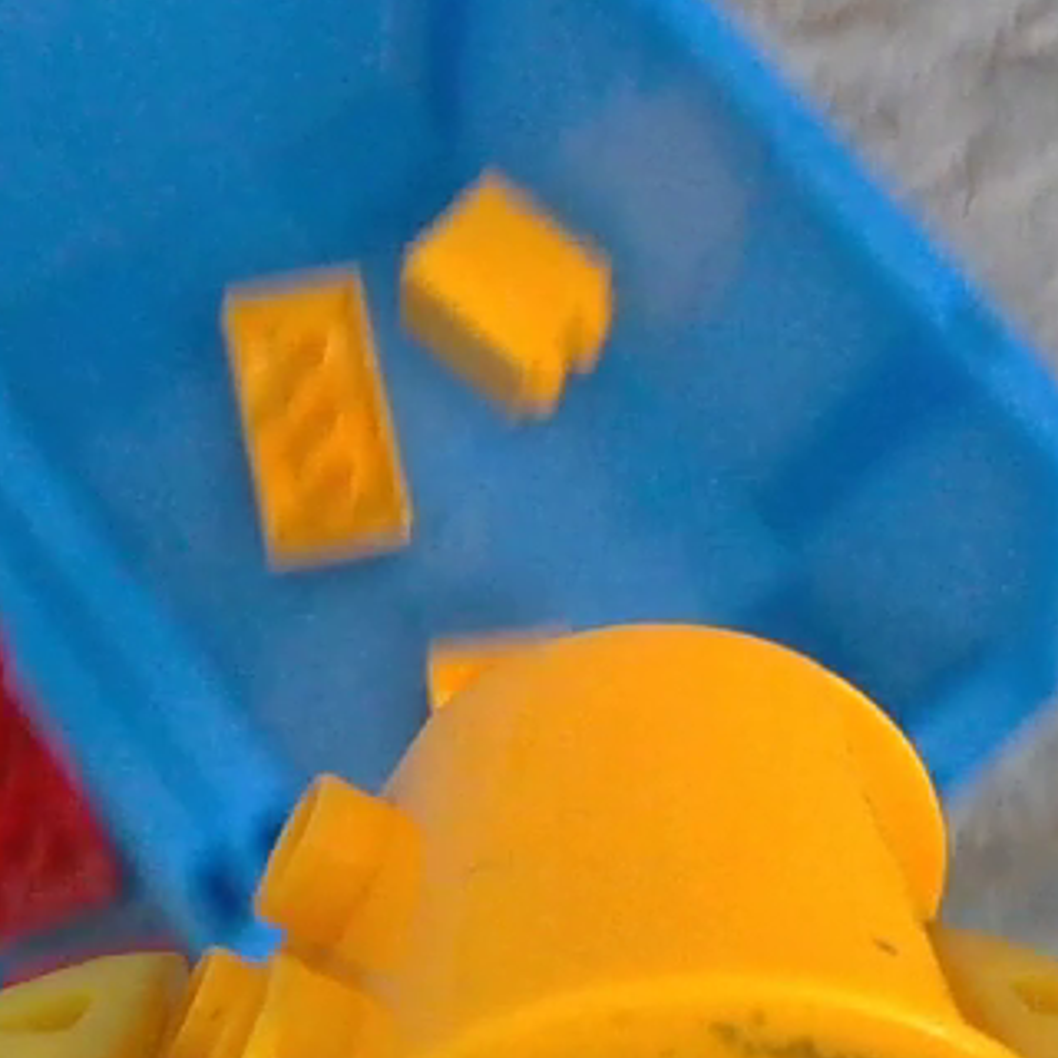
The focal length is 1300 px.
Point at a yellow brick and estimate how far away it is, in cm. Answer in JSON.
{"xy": [319, 431], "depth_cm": 30.0}
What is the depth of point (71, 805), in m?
0.267
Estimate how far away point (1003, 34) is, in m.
0.374
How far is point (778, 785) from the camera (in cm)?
7.7
